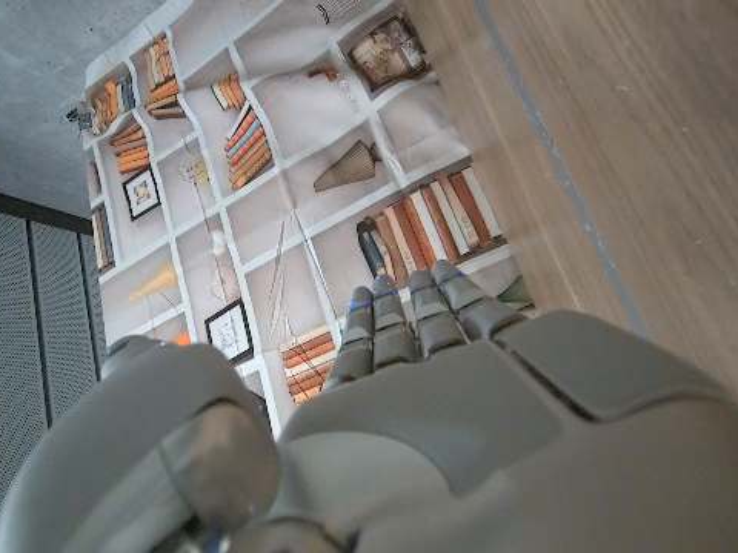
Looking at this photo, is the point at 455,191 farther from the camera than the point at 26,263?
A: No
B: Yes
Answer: A
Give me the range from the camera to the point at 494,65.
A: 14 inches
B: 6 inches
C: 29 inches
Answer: A
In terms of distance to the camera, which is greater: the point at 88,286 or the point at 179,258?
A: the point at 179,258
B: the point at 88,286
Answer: B
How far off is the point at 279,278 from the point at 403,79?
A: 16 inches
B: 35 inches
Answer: A
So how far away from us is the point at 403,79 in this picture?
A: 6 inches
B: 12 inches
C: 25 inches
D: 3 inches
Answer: C
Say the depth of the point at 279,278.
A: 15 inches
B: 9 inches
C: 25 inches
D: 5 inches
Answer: C
